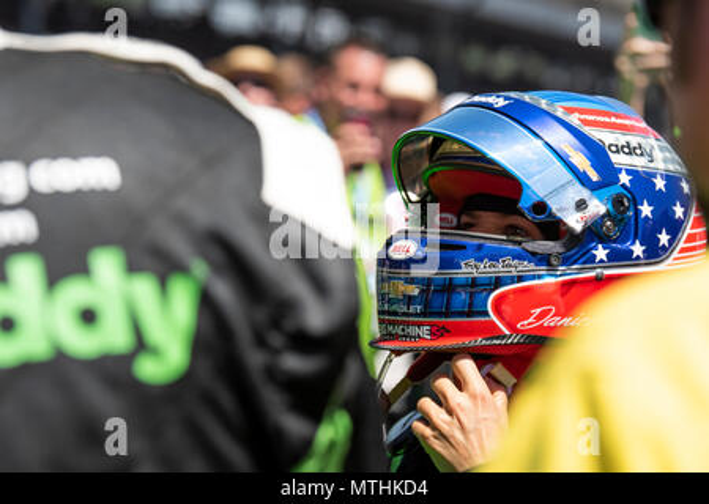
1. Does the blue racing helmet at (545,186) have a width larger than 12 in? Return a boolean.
False
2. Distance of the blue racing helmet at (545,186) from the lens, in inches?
Approximately 44.9 in
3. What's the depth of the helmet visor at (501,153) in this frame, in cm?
Approximately 114.8 cm
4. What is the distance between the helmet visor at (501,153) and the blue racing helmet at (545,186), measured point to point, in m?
Approximately 0.052 m
